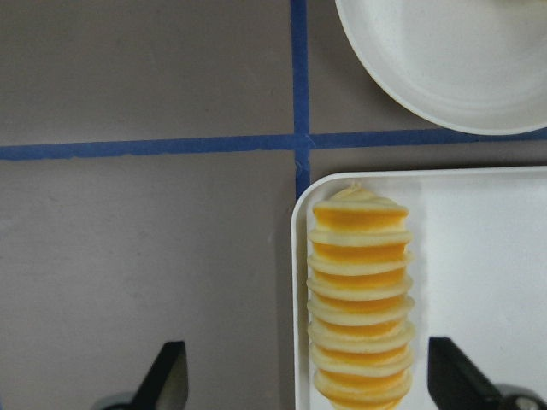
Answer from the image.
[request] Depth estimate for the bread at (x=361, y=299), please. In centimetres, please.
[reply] 23.5 centimetres
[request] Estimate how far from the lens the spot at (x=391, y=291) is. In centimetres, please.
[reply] 23.7 centimetres
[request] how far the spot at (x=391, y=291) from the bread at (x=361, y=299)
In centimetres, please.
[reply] 1.9 centimetres
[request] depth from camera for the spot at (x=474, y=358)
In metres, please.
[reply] 0.286 metres
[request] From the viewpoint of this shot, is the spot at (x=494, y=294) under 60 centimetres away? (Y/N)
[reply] Y
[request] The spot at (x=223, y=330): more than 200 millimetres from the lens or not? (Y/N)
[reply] Y
